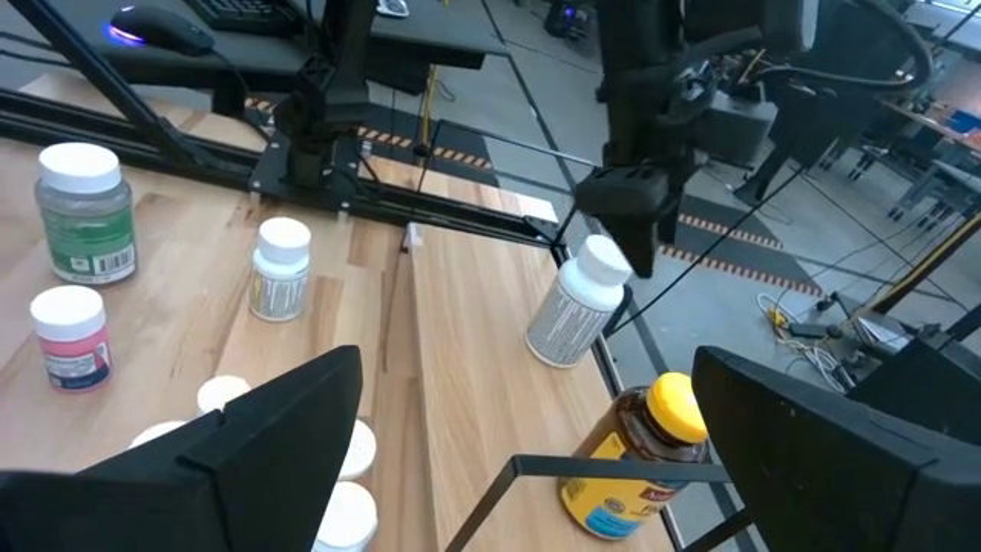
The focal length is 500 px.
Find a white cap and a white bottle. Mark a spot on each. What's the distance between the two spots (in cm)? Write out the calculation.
White cap: at (80, 166), depth ≈ 39.0 cm
White bottle: at (584, 298), depth ≈ 46.5 cm
Difference in the image plane ≈ 42.5 cm
Depth difference = 46.5 − 39.0 = 7.5 cm
Total distance = √(difference in the image plane² + depth difference²) = √(42.5² + 7.5²) = 43.2 cm
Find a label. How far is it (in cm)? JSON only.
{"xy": [89, 239], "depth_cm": 41.2}
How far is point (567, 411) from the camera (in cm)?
47.4
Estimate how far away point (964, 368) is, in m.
1.684
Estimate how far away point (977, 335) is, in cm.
255.1
